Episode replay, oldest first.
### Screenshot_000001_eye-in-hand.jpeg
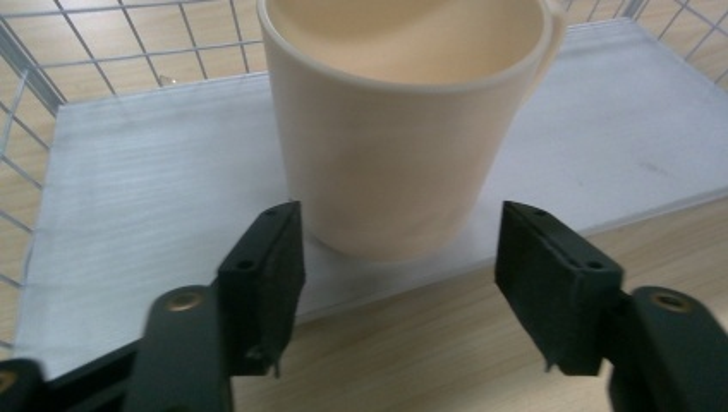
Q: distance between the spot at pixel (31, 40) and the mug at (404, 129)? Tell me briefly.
Roughly 29.5 cm in a straight line.

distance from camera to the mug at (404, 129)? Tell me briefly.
About 9.8 cm.

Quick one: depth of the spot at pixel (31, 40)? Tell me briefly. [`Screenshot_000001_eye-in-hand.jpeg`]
Roughly 25.0 cm from the viewpoint.

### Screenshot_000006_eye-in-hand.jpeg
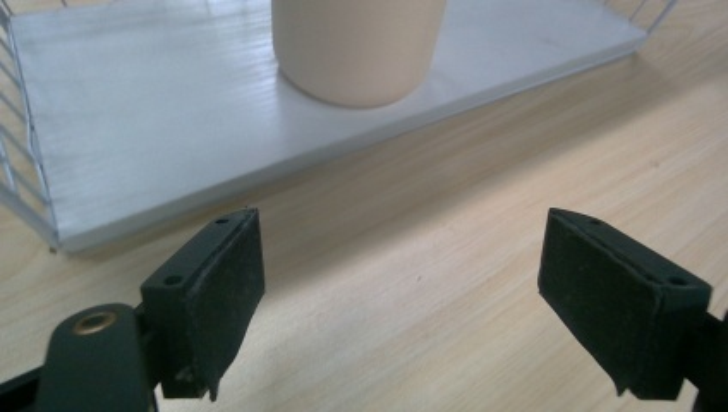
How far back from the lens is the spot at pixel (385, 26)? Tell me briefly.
About 15.7 cm from the camera.

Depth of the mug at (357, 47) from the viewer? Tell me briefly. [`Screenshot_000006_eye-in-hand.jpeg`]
Around 16.2 cm.

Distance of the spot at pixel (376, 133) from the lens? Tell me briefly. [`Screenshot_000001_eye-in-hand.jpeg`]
Around 10.0 cm.

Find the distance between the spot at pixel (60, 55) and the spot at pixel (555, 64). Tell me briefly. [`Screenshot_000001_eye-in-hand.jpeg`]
My estimate is 32.9 cm.

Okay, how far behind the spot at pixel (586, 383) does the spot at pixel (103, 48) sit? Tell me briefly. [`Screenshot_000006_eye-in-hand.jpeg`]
Depth difference is 4.9 cm.

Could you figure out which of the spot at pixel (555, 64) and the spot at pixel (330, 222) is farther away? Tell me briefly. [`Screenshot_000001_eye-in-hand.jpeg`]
It would be the spot at pixel (555, 64).

